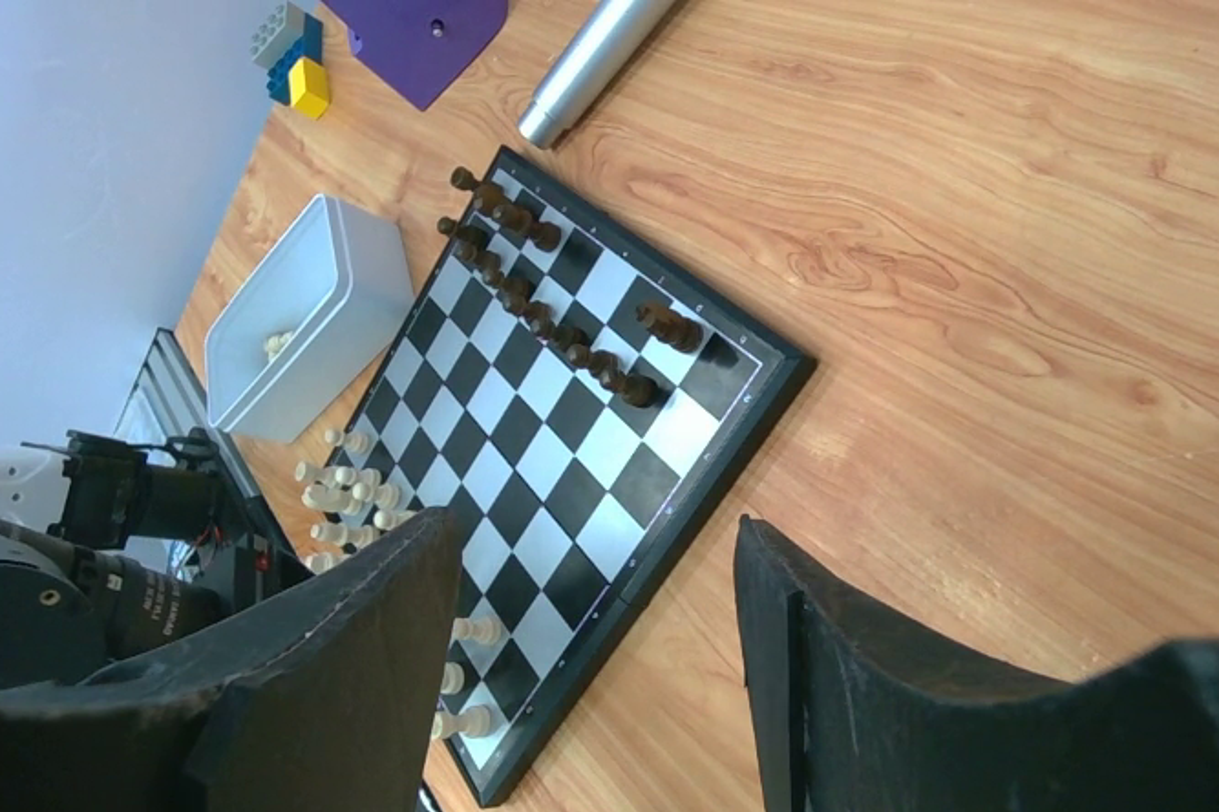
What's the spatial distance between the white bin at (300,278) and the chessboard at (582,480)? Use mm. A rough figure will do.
350 mm
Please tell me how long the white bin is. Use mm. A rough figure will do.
204 mm, roughly.
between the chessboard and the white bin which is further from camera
the white bin
